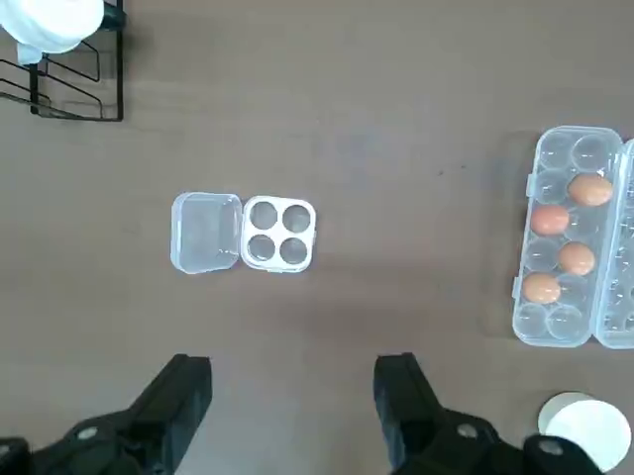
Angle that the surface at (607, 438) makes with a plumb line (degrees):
89
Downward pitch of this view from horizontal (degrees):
82
